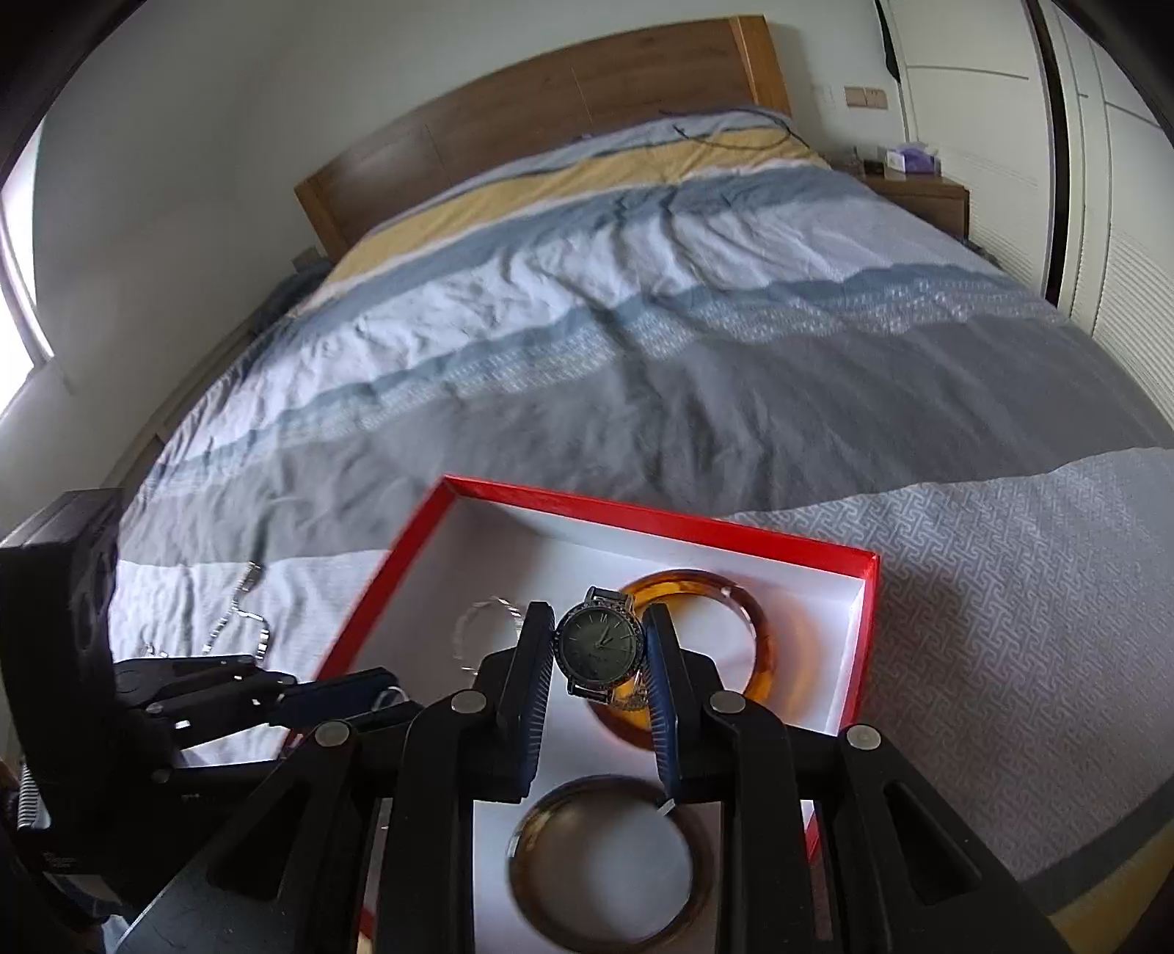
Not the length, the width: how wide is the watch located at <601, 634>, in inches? approx. 0.9 inches
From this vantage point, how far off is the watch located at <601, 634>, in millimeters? approx. 106 millimeters
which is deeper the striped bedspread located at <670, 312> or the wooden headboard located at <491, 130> the wooden headboard
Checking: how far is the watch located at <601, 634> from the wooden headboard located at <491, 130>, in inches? approx. 66.0 inches
